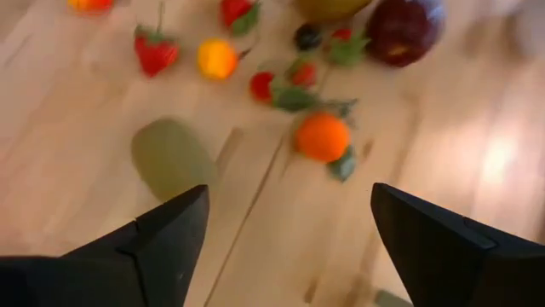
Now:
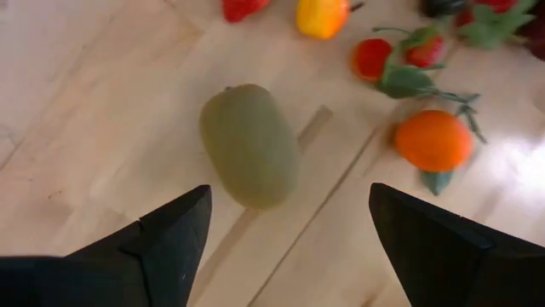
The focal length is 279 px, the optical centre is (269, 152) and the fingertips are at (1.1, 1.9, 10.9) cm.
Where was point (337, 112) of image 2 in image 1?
[247, 130]
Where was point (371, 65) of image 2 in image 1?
[263, 90]
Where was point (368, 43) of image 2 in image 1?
[257, 76]
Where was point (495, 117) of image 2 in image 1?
[376, 113]
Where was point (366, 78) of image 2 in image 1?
[263, 101]
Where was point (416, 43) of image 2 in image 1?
[293, 70]
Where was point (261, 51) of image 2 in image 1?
[177, 95]
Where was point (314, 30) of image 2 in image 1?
[213, 73]
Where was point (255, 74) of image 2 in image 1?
[176, 112]
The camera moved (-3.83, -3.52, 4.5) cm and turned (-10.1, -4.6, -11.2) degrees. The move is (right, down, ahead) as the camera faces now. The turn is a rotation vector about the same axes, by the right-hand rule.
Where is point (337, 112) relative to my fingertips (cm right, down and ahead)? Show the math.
Match in image 1: (247, 130)
Lens distortion: small
With the camera's turn undone = (247, 130) rotated by (10.1, 4.6, 11.2) degrees = (279, 78)
Disparity in x = 279 − 337 = -58 px
Pixels from centre = 279 − 269 = 10 px
Depth = (focal length × move right − pixels from centre × move ahead) ÷ disparity = (279 × (-3.83) − 10 × 4.5) ÷ (-58) = (-1068.57 − 45) ÷ (-58) = -1113.57 ÷ (-58) = 19.2 cm
Right of the camera = (x − centre x) × depth ÷ focal length = (337 − 269) × 19.2 ÷ 279 = 4.7 cm
Down from the camera = (y − centre y) × depth ÷ focal length = (112 − 152) × 19.2 ÷ 279 = -2.8 cm
From the fingertips = (right, down, depth) − fingertips = (4.7, -2.8, 19.2) − (1.1, 1.9, 10.9) = (3.6, -4.7, 8.3) cm
If I closed now, would that point be between the fingertips? no
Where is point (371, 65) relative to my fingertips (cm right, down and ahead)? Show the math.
Match in image 1: (263, 90)
Lens distortion: small
With the camera's turn undone = (263, 90) rotated by (10.1, 4.6, 11.2) degrees = (304, 38)
Disparity in x = 304 − 371 = -67 px
Pixels from centre = 304 − 269 = 35 px
Depth = (focal length × move right − pixels from centre × move ahead) ÷ disparity = (279 × (-3.83) − 35 × 4.5) ÷ (-67) = (-1068.57 − 157.5) ÷ (-67) = -1226.07 ÷ (-67) = 18.3 cm
Right of the camera = (x − centre x) × depth ÷ focal length = (371 − 269) × 18.3 ÷ 279 = 6.7 cm
Down from the camera = (y − centre y) × depth ÷ focal length = (65 − 152) × 18.3 ÷ 279 = -5.7 cm
From the fingertips = (right, down, depth) − fingertips = (6.7, -5.7, 18.3) − (1.1, 1.9, 10.9) = (5.6, -7.6, 7.4) cm
If I closed now, would that point be between the fingertips? no
